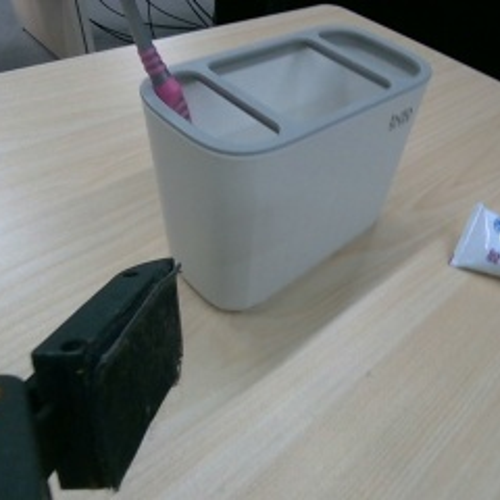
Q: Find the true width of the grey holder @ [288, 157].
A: approx. 5.5 inches
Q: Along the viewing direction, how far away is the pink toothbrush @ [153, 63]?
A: approx. 7.3 inches
